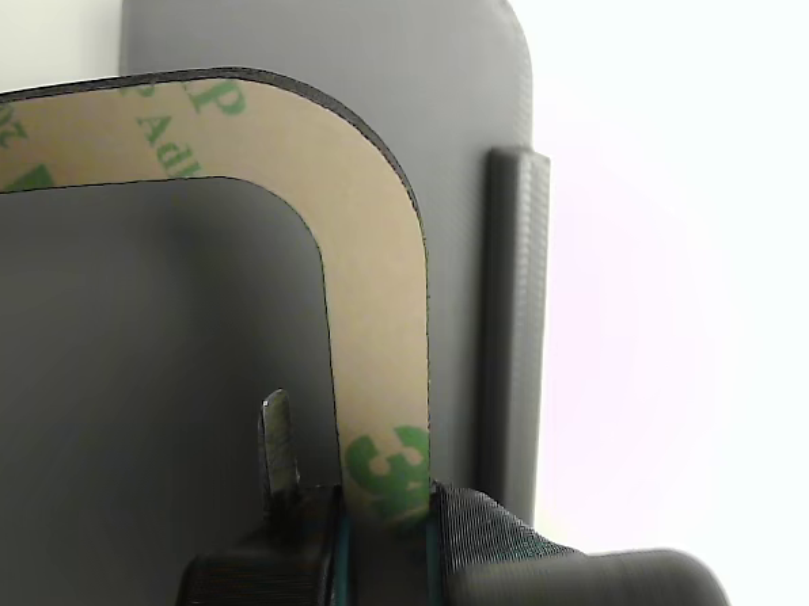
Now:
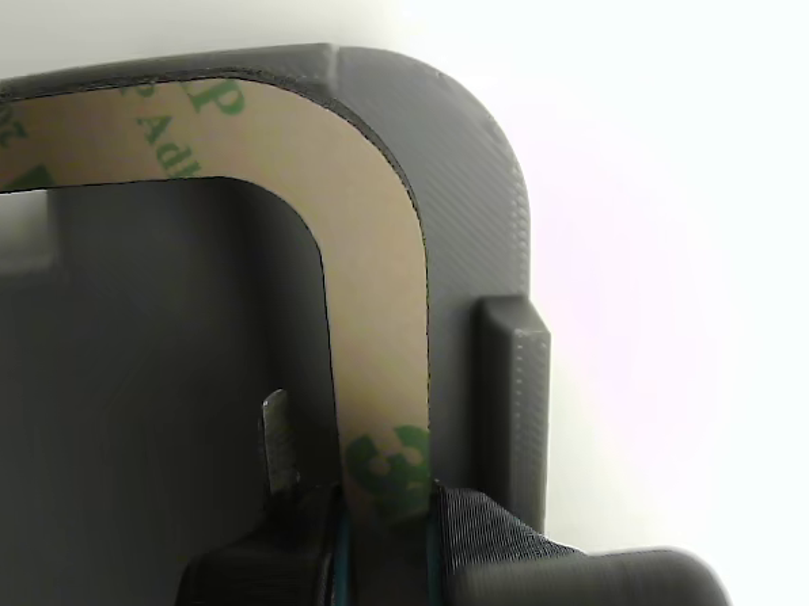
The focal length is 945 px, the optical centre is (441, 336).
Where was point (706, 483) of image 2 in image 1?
[691, 372]
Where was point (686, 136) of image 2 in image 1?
[669, 49]
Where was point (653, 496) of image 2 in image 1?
[641, 381]
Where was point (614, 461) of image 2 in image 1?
[604, 343]
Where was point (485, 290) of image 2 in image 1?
[492, 137]
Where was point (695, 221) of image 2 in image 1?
[678, 124]
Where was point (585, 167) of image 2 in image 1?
[580, 71]
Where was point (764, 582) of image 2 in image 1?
[748, 480]
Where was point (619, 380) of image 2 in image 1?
[609, 265]
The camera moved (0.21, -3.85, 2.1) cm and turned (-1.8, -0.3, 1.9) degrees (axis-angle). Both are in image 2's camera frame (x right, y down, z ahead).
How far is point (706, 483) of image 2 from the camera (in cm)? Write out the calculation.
Match in image 1: (691, 372)
Lens distortion: too large to triangulate
Depth by eye ≈ 23.2 cm
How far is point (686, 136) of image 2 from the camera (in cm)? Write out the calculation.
Match in image 1: (669, 49)
Lens distortion: too large to triangulate
Depth by eye ≈ 20.6 cm
